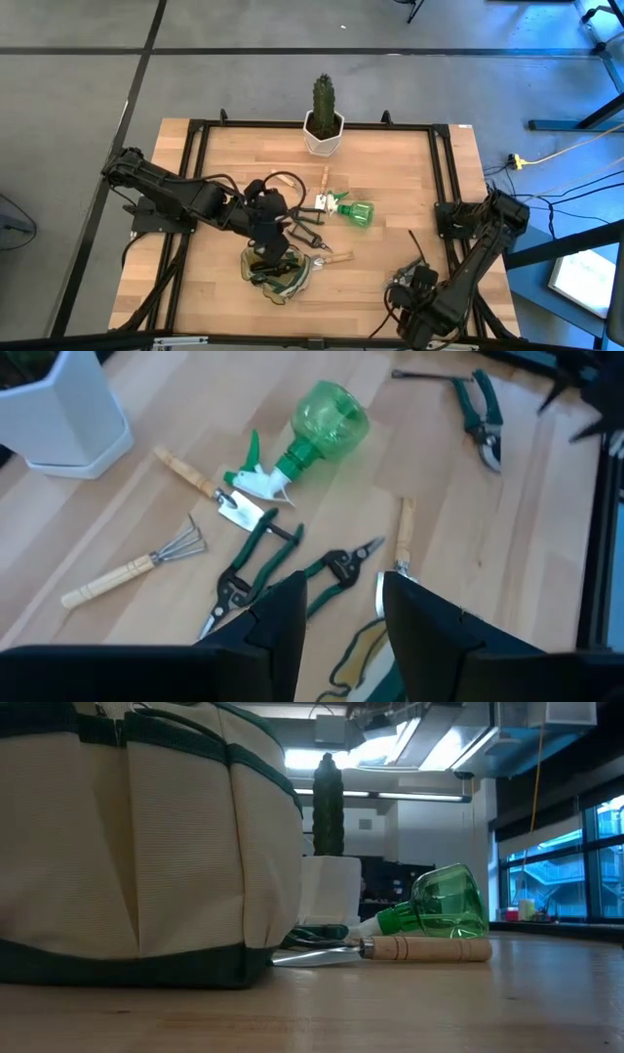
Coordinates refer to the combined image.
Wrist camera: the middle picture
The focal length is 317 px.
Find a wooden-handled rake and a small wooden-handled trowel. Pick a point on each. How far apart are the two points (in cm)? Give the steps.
Wooden-handled rake: at (132, 570), depth ≈ 34.0 cm
Small wooden-handled trowel: at (200, 483), depth ≈ 37.9 cm
Offset across the image ≈ 11.8 cm
Depth offset = 37.9 − 34.0 = 3.9 cm
Total distance = √(offset across the image² + depth offset²) = √(11.8² + 3.9²) = 12.4 cm
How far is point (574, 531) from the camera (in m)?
0.41
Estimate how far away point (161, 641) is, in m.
0.33
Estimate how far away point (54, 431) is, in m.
0.32
